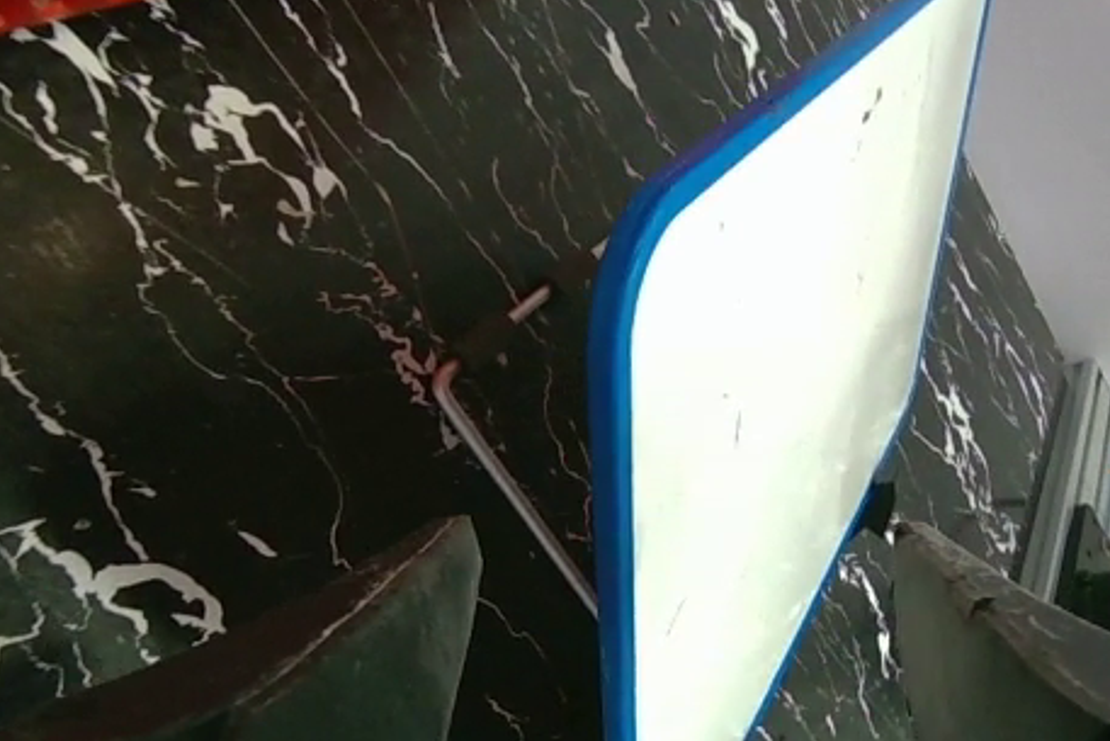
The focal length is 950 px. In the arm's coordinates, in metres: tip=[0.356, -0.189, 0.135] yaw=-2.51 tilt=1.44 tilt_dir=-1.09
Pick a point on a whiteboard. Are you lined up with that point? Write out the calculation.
Whiteboard: pixel (763, 292)
Spot straight below the gripper: (615, 566)
Offset right in the picture ≈ 0.022 m
Offset up in the picture ≈ 0.061 m
Picture right, in the arm's axes = (cos(yaw), sin(yaw)) = (cos(-2.51), sin(-2.51)) = (-0.807, -0.590)
Picture up, in the arm's axes = (-sin(yaw), cos(yaw)) = (0.590, -0.807)
Move = offset right × picture right + offset up × picture up = 0.022 × (-0.807, -0.590) + 0.061 × (0.590, -0.807) = (0.018, -0.062) m
New position = tip + move = (0.356, -0.189) + (0.018, -0.062) = (0.374, -0.251) m
Distance to move = √(0.018² + (-0.062)²) = 0.065 m
Lined up (within 0.02 m)? 0.065 ≥ 0.02, so no
